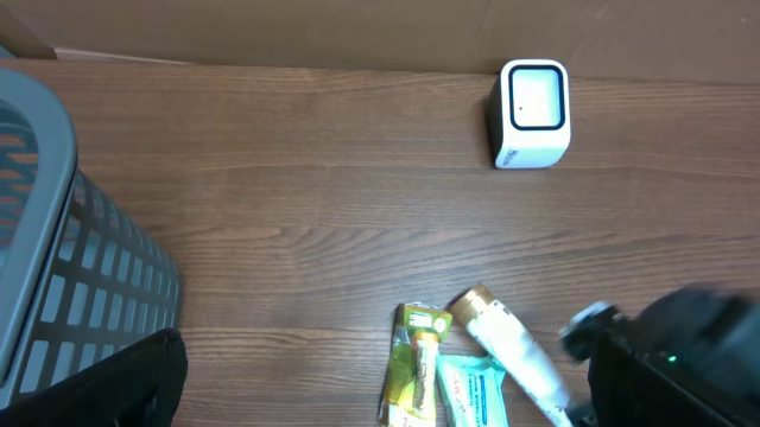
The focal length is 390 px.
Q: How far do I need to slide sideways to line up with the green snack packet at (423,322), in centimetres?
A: From here, 4.5 centimetres right.
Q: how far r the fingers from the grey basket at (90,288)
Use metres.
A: 0.255 metres away.
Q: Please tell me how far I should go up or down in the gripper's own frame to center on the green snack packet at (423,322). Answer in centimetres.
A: It's 22.3 centimetres down in the gripper's frame.
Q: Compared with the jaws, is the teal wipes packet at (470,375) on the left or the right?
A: Right, that's it.
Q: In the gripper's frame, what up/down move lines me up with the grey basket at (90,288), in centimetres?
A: Move 8.6 centimetres down.
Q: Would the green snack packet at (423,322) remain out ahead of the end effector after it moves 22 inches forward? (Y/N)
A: N.
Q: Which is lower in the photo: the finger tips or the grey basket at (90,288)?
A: In the photo, the finger tips appear lower than the grey basket at (90,288).
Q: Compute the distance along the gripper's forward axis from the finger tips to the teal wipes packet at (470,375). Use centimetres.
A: About 22.6 centimetres along the axis.
